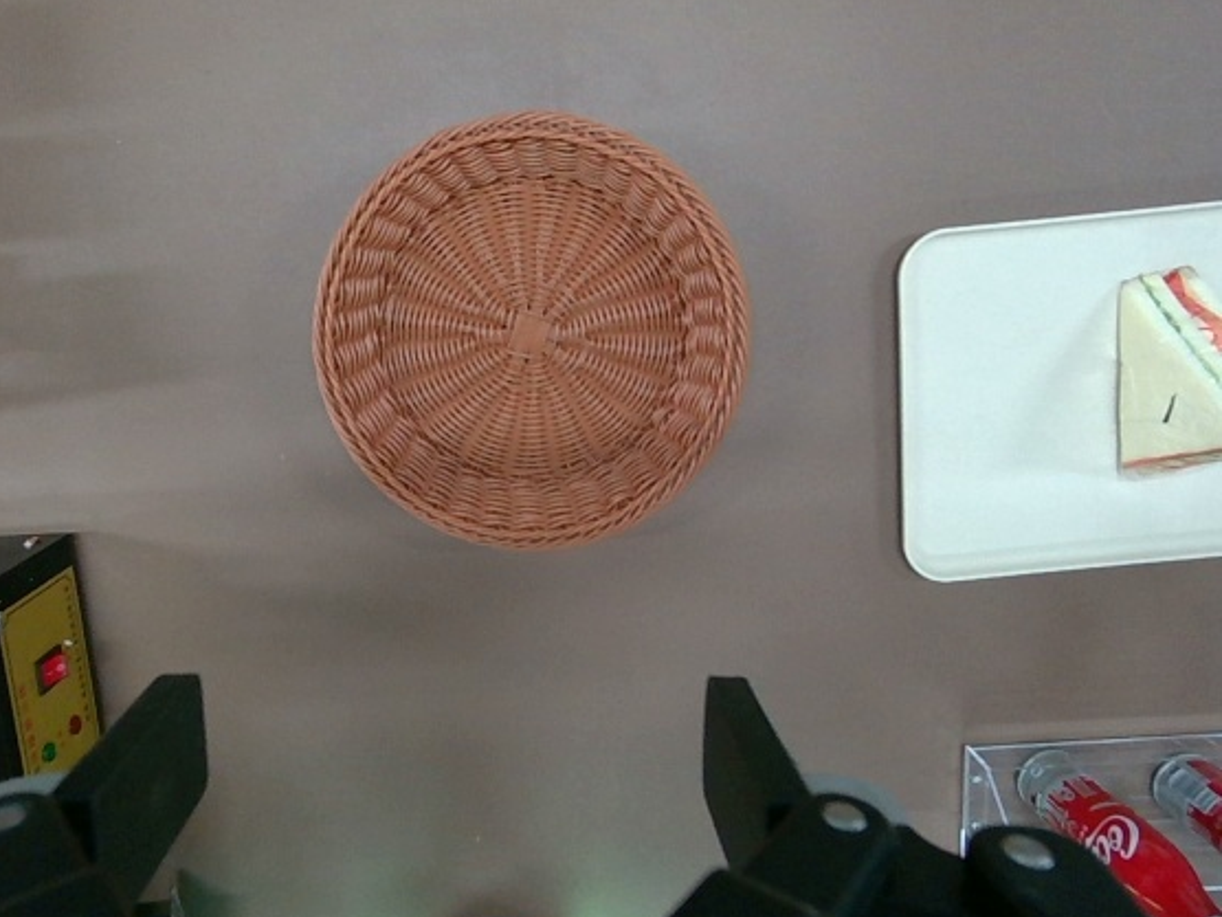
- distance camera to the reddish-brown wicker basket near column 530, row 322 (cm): 61
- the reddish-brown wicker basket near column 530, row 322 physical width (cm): 29
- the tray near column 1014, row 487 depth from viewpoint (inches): 25
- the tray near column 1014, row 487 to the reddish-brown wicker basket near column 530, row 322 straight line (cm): 39
